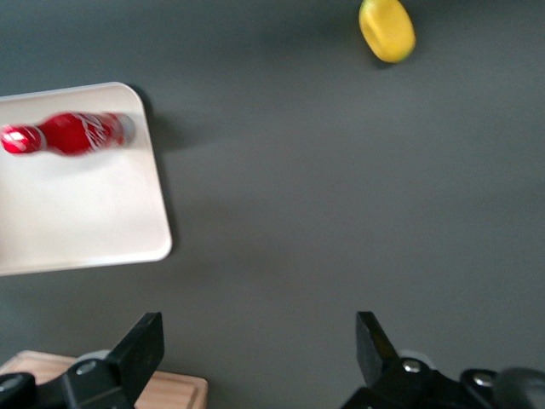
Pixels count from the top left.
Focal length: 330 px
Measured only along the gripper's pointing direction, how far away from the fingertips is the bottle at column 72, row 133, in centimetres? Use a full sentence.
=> In the gripper's forward direction, the gap from the tips to the bottle at column 72, row 133 measures 21.2 cm.
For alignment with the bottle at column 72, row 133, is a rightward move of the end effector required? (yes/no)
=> No.
